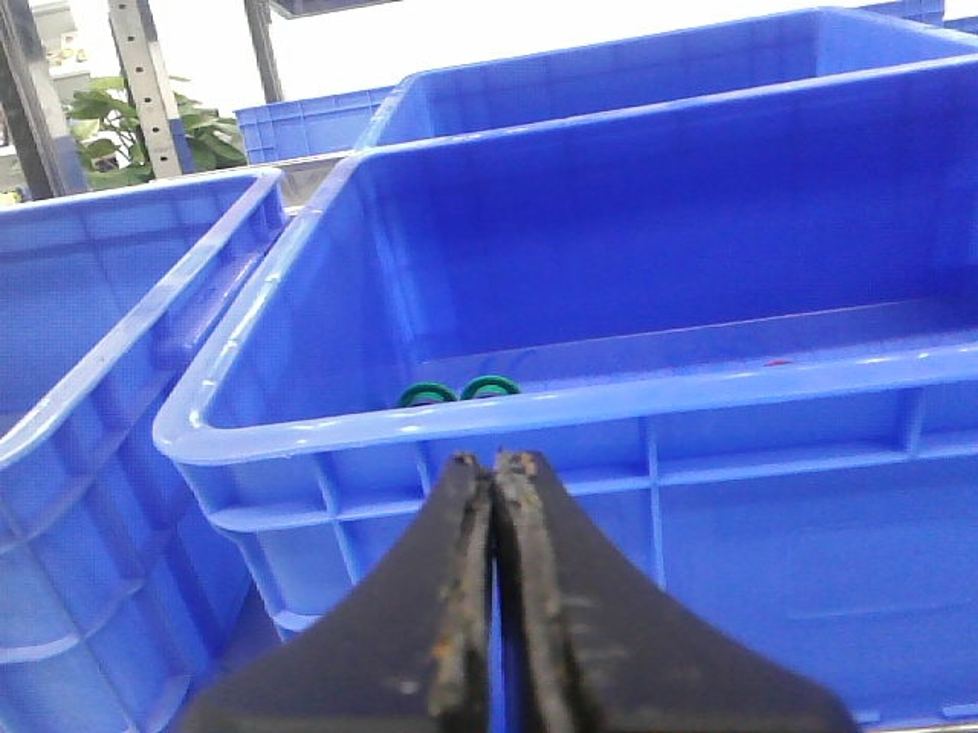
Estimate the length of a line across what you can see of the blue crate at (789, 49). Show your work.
Physical size ≈ 42.6 cm
Edges: (377, 111), (934, 29)
Size in pixels = sqrt((934 - 377)^2 + (111 - 29)^2) = 563 px
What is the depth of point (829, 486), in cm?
21.7
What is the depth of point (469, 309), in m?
0.53
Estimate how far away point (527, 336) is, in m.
0.54
